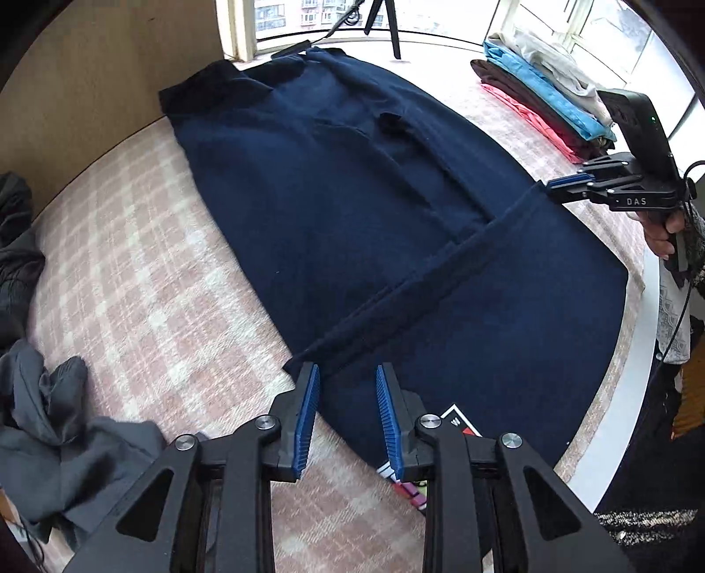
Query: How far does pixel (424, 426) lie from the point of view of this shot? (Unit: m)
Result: Approximately 0.075 metres.
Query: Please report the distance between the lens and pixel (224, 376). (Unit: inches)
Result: About 5.2 inches from the camera.
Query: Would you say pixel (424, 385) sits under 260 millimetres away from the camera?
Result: Yes.
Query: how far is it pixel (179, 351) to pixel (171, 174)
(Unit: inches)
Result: About 6.5 inches apart.
